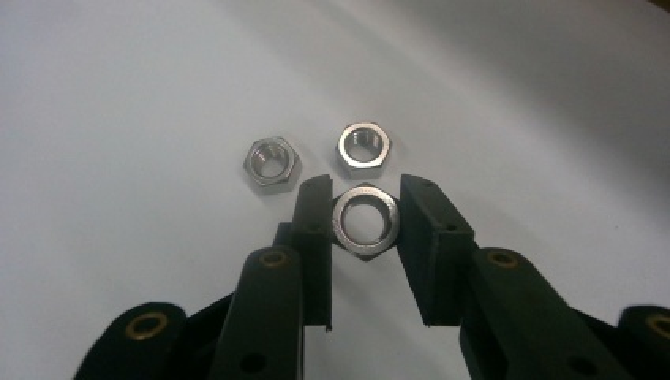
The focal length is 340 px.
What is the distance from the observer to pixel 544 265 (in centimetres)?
13.1

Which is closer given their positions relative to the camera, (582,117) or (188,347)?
(188,347)

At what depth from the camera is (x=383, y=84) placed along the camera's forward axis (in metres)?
0.161

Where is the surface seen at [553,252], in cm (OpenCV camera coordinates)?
(8.5, 2.4, 13.2)

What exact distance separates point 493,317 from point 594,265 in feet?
0.328

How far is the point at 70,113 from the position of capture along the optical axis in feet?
0.548

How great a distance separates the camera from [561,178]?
0.141m

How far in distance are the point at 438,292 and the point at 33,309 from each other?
6.34 inches

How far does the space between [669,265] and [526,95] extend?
8.4 cm

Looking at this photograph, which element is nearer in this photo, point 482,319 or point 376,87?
point 482,319

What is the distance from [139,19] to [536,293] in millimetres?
216

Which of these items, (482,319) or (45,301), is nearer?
(482,319)

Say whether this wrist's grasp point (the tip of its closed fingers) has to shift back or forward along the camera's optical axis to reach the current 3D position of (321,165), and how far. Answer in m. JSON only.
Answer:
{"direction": "forward", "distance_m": 0.038}

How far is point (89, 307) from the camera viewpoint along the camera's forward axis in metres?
0.138

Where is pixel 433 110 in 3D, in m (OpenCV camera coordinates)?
(0.045, -0.036, 0.155)

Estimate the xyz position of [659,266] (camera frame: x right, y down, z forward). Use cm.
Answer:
(12.2, 2.9, 12.8)

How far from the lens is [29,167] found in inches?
6.27

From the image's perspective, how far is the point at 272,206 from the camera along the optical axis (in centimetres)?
14.6

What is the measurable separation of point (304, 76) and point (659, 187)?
0.516ft

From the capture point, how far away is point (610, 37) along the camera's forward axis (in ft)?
0.521

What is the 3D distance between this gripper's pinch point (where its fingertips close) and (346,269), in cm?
3.4

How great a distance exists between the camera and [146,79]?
0.171m

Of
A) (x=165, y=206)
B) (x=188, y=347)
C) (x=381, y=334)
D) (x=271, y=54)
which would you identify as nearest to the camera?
(x=188, y=347)

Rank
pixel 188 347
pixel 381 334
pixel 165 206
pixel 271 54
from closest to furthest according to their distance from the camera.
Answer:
pixel 188 347, pixel 381 334, pixel 165 206, pixel 271 54

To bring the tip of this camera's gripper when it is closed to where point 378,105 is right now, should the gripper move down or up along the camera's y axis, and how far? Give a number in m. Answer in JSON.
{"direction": "up", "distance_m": 0.045}

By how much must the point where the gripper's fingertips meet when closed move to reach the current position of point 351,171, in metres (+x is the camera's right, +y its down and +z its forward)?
(-0.002, -0.014, 0.029)

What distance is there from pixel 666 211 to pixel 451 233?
0.121 meters
